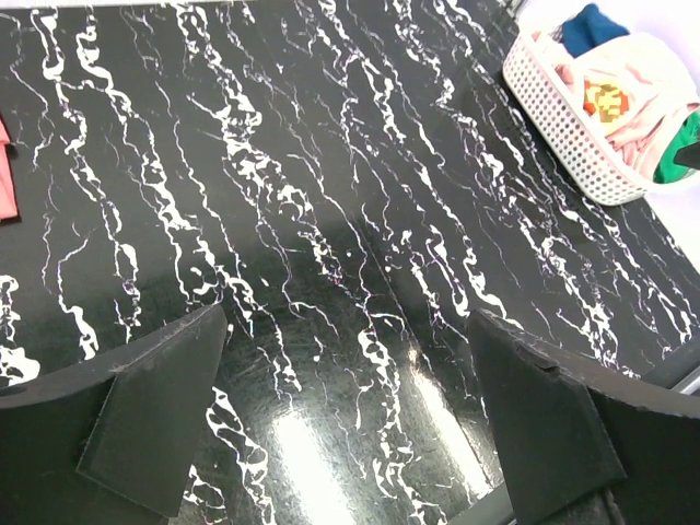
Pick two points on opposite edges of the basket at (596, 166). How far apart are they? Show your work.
True span: about 29.7 cm
Opposite edges: (503, 68), (648, 191)
Span in pixels = sqrt((648 - 503)^2 + (191 - 68)^2) = 190 px
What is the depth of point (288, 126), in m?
0.537
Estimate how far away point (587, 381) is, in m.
0.085
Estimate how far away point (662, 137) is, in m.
0.603
